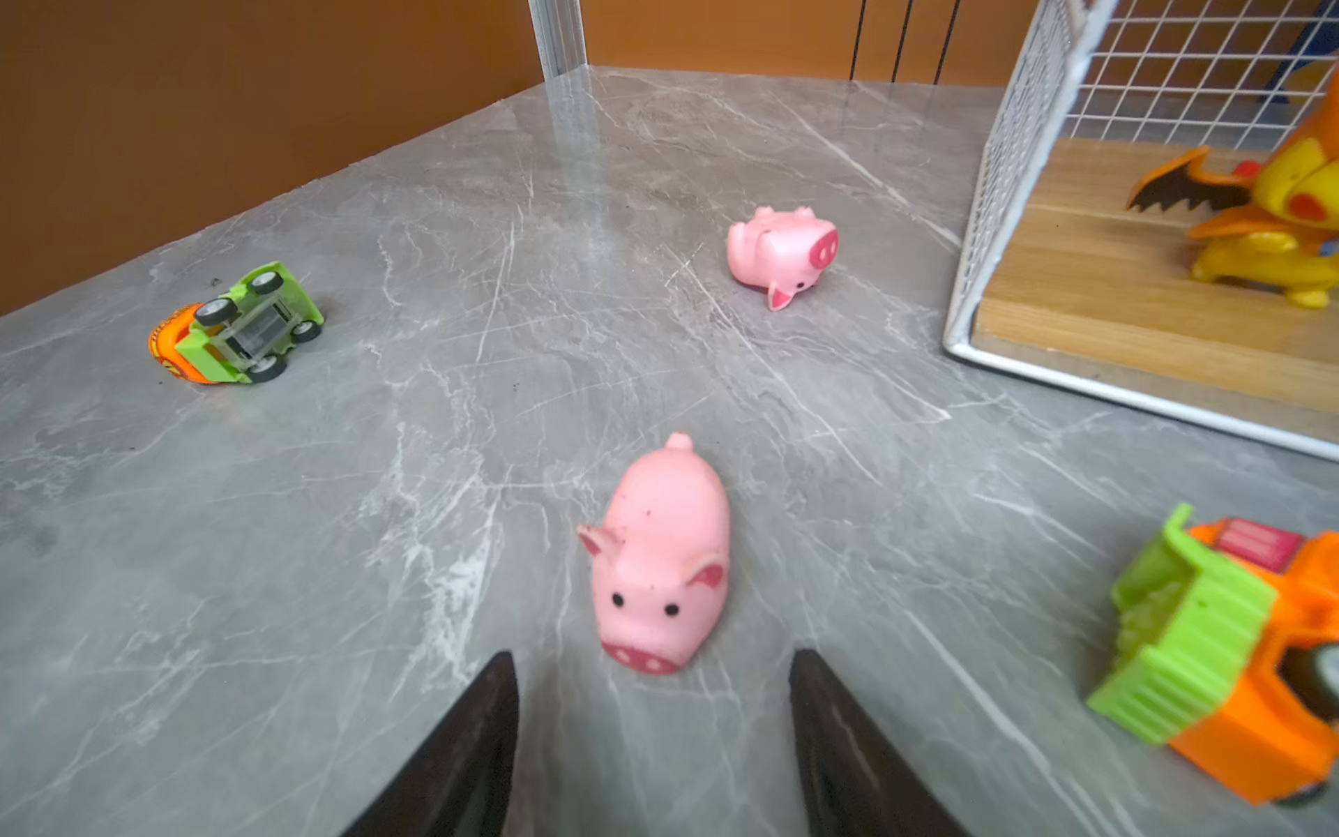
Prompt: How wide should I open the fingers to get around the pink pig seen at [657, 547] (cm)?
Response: 3.1 cm.

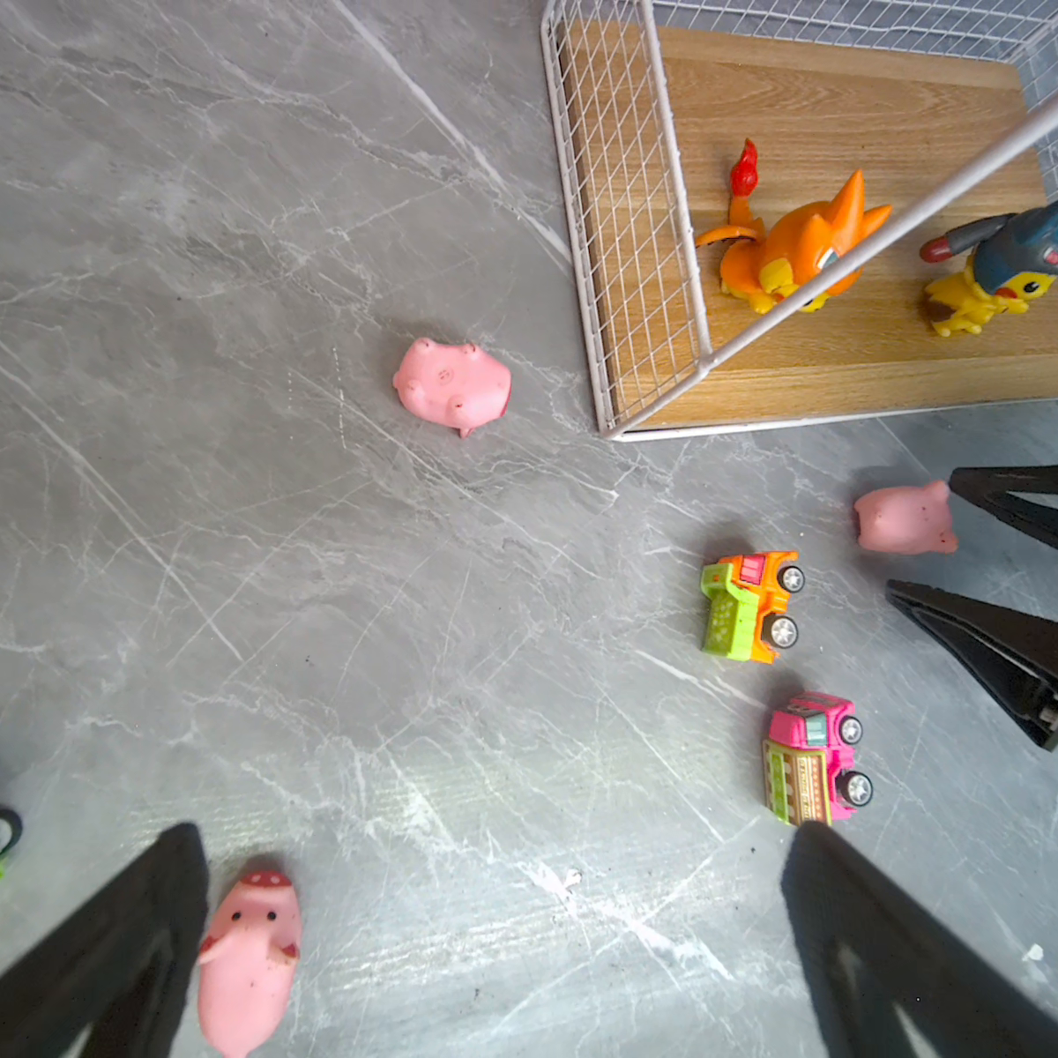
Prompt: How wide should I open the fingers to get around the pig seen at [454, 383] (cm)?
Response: 3.2 cm.

